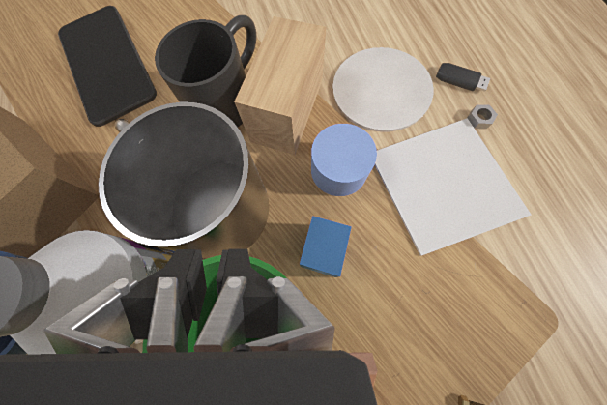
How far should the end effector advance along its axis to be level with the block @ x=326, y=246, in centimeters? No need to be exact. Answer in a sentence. Along the tool axis, the block @ x=326, y=246 sits beyond the tool tip by 8 centimeters.
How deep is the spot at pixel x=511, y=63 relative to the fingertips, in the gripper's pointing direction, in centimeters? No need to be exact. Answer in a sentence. Depth-wise, along the approach, the spot at pixel x=511, y=63 lies in front of the fingers by 22 centimeters.
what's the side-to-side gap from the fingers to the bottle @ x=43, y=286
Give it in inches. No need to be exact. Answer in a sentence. I need to move sideways to line up with the bottle @ x=43, y=286, and the move is 3 inches to the left.
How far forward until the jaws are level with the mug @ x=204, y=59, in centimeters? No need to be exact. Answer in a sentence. Moving straight along its axis, the tool tip reaches the level of the mug @ x=204, y=59 after 22 centimeters.
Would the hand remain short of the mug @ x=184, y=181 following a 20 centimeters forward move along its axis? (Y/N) N.
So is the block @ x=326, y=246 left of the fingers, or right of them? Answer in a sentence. To bring the tool in line with the block @ x=326, y=246, nudge it right.
